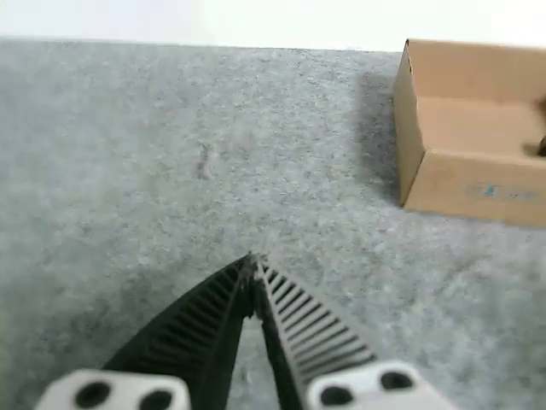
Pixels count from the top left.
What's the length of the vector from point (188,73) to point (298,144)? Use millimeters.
155 millimeters

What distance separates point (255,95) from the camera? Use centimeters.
35.9 centimeters

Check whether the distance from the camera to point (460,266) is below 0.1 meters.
no

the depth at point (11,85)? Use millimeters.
376 millimeters

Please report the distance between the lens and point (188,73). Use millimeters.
387 millimeters

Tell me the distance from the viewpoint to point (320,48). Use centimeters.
42.7 centimeters

